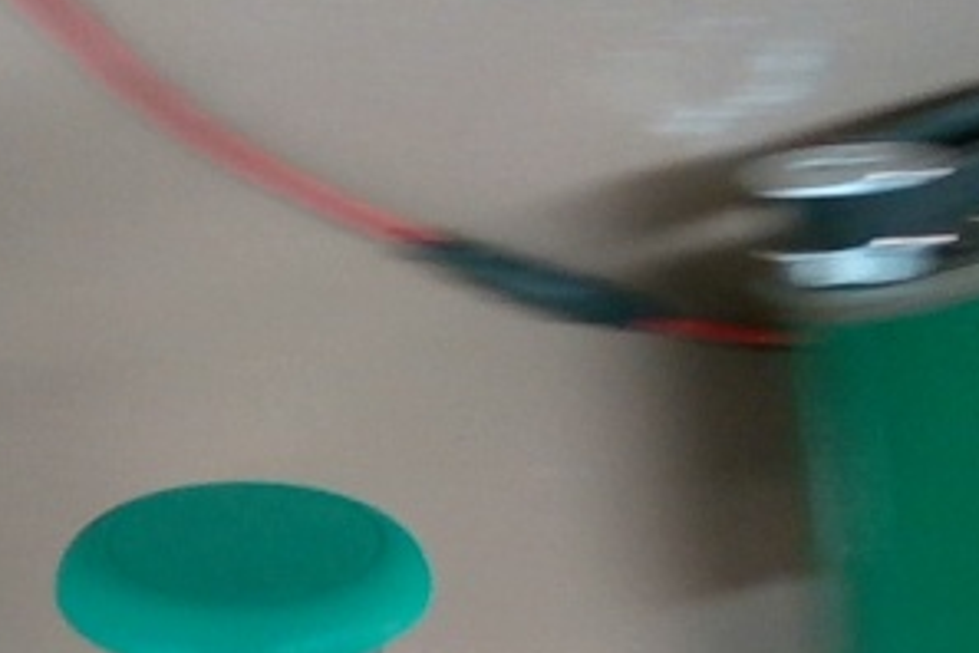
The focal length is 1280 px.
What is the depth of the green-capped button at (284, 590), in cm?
13.0
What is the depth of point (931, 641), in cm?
26.3
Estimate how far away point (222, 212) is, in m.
0.284
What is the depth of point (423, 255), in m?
0.292
